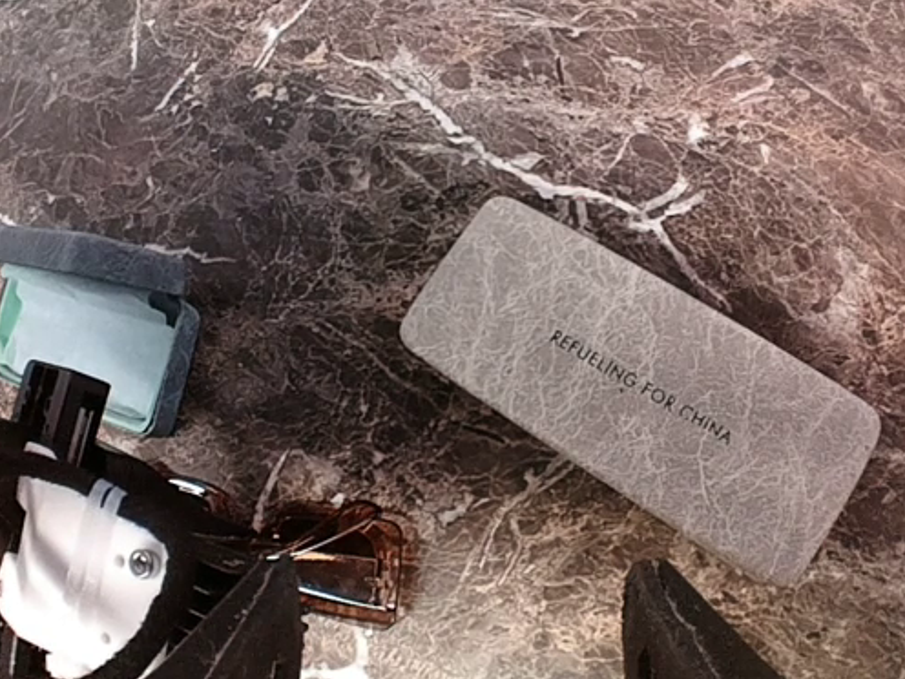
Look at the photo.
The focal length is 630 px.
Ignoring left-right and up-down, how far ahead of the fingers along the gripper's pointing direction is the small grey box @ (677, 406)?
0.086 m
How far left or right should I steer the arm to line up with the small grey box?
0.067 m to the right
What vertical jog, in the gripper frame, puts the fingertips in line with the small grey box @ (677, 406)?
0.029 m down
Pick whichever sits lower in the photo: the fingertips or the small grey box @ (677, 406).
the fingertips
